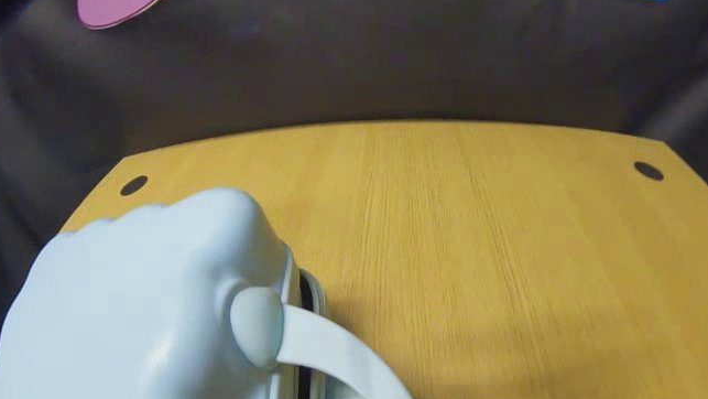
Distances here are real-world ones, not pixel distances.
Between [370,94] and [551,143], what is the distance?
30.6 centimetres

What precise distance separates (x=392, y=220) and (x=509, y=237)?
0.424 feet

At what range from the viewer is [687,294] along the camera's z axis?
9.43 inches

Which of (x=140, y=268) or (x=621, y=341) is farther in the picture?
(x=621, y=341)

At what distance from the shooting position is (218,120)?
1.993 feet

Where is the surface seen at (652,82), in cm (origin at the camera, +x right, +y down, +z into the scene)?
(49.8, -28.7, 43.5)

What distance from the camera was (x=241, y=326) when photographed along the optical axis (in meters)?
0.124

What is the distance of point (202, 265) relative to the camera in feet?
0.433

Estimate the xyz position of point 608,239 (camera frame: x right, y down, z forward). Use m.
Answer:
(0.285, 0.038, 0.323)

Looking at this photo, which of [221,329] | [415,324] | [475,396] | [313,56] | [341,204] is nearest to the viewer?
[221,329]

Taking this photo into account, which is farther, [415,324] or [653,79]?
[653,79]

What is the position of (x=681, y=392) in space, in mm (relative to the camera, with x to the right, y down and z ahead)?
(279, 173, 158)

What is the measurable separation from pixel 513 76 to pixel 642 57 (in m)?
0.253

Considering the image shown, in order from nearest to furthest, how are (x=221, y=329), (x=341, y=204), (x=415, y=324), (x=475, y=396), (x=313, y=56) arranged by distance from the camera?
1. (x=221, y=329)
2. (x=475, y=396)
3. (x=415, y=324)
4. (x=341, y=204)
5. (x=313, y=56)

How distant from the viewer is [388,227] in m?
0.380

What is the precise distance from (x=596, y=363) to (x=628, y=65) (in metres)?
0.564

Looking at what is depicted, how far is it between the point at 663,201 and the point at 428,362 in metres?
0.440

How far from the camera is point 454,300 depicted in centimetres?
28.8

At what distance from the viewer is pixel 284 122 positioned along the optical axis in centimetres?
60.9

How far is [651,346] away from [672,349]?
1.07 inches

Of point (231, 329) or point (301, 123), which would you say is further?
point (301, 123)

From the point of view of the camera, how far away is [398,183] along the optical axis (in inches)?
17.58

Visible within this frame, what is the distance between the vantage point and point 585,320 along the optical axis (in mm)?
246
